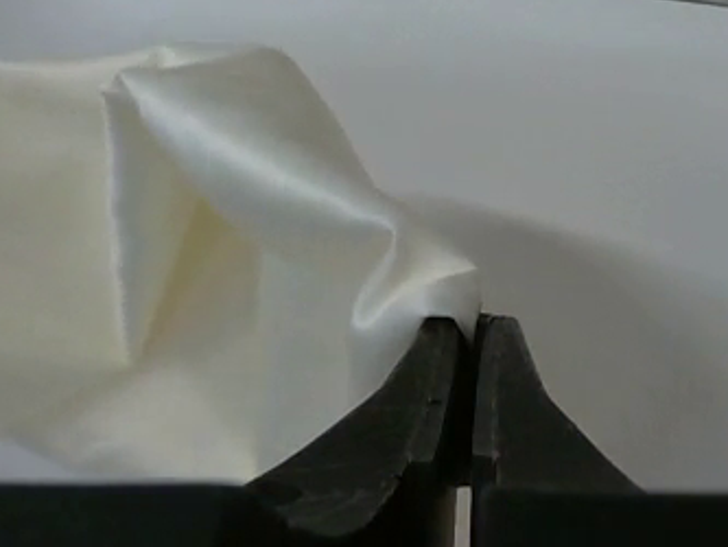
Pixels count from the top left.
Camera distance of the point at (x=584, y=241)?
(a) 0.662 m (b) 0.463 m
b
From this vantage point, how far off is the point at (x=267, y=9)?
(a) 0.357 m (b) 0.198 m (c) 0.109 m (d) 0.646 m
d
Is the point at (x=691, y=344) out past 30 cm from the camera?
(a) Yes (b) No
a
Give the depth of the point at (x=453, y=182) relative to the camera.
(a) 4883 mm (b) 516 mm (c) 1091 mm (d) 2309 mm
b
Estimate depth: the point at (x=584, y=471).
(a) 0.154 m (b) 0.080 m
b
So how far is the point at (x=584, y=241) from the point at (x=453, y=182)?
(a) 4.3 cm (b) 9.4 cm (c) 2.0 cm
b
